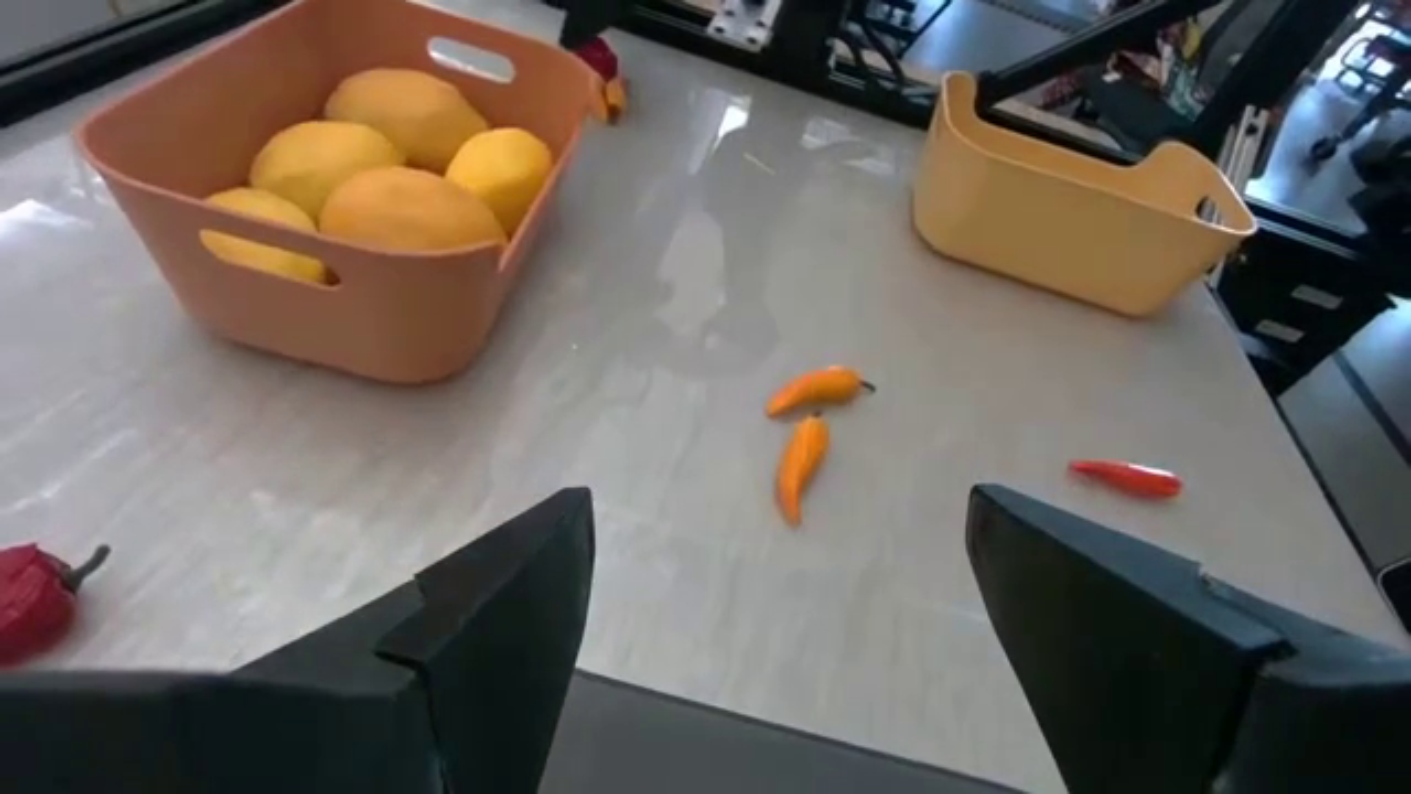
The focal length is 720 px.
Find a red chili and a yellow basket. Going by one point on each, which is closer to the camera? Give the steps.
Red chili: at (40, 583), depth ≈ 19.4 cm
Yellow basket: at (1081, 223), depth ≈ 43.0 cm
Comparison: 19.4 < 43.0
Answer: red chili
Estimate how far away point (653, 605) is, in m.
0.249
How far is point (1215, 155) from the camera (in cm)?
59.4
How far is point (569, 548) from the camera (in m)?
0.094
